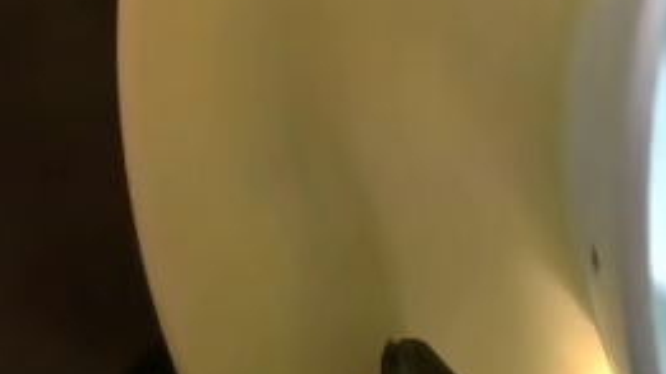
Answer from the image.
- Let me know the depth of the spot at pixel column 565, row 161. (Unit: millimeters) Reply in plain English.
- About 111mm.
- What depth would a depth sensor at the camera report for the spot at pixel column 593, row 72 in millimeters? Reply in plain English.
- It's 107mm away.
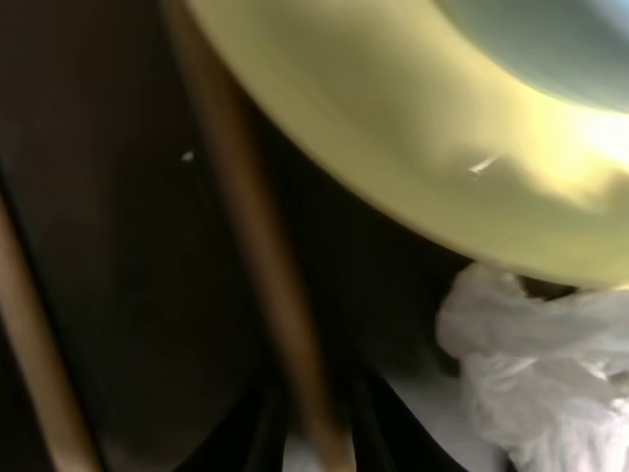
- Let me know the depth of the spot at pixel column 64, row 66. (Unit: millimeters) Reply in plain English.
- About 89mm.
- What depth would a depth sensor at the camera report for the spot at pixel column 133, row 325 in millimeters? Reply in plain English.
- It's 95mm away.
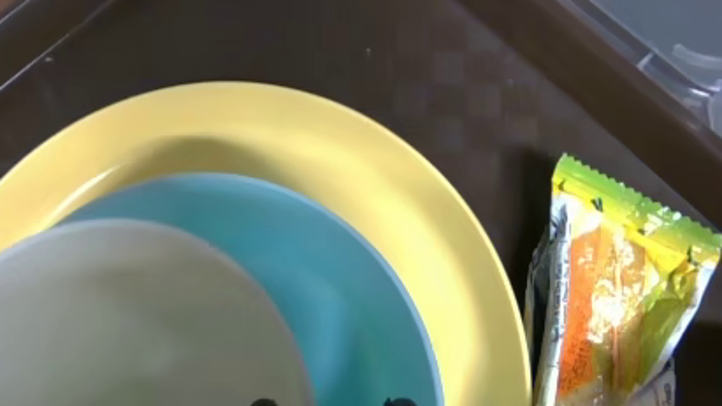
- Let me know the depth of the spot at pixel column 696, row 290. (Unit: millimeters) Reply in plain English.
- About 165mm.
- What depth would a depth sensor at the camera report for the spot at pixel column 563, row 204 in millimeters? Reply in plain English.
- It's 165mm away.
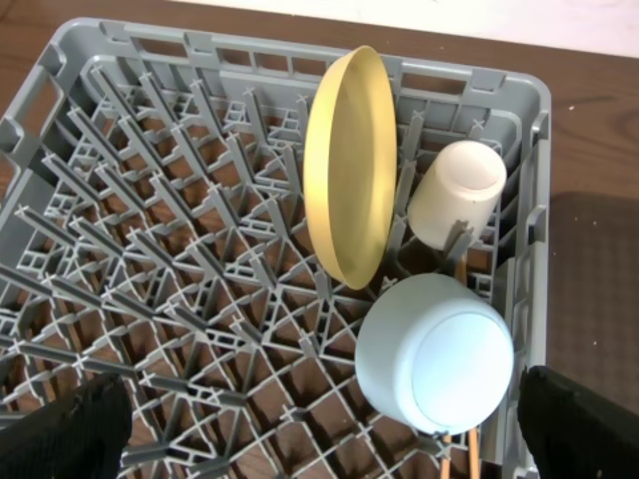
- Let me know the depth of the spot at pixel column 461, row 193. (Unit: millimeters) Reply in plain English.
- About 336mm.
- What depth would a depth sensor at the camera report for the spot at pixel column 300, row 310 in millimeters? Reply in plain English.
- It's 401mm away.
